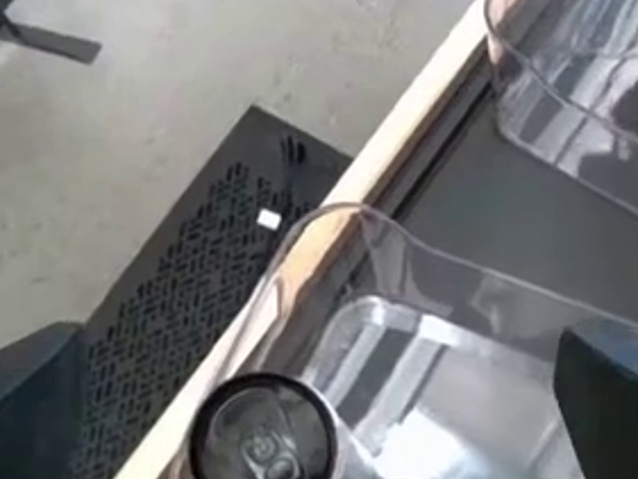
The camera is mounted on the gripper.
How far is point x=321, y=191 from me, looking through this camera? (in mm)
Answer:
Somewhere near 773mm.
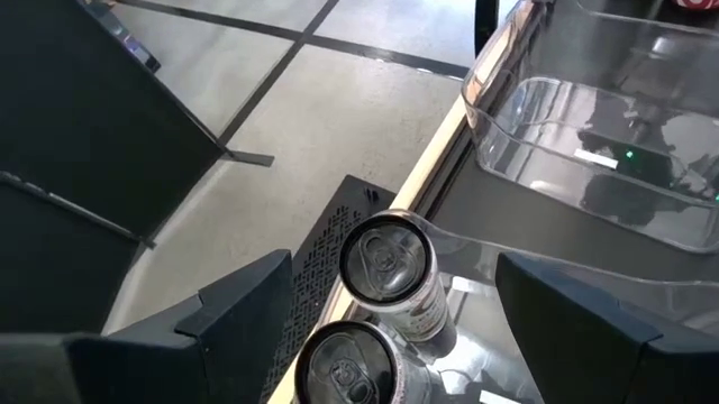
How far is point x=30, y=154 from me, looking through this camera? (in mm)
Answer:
Somewhere near 1139mm.
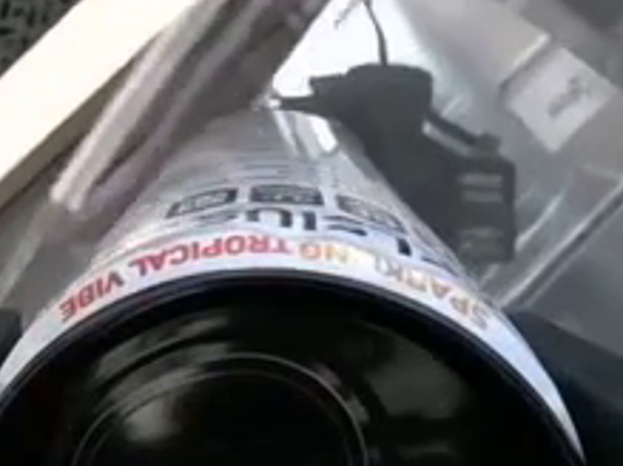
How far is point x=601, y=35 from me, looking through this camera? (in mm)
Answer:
Somewhere near 274mm.
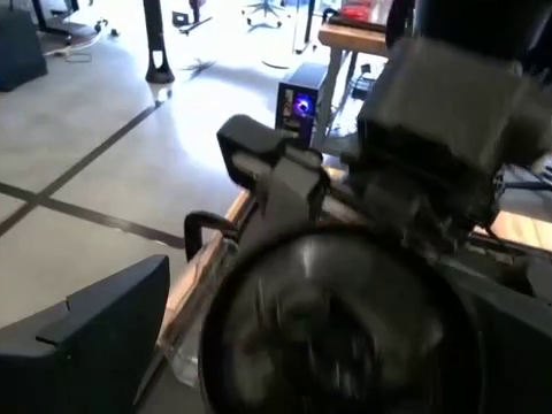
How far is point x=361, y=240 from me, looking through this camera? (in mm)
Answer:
Somewhere near 87mm.
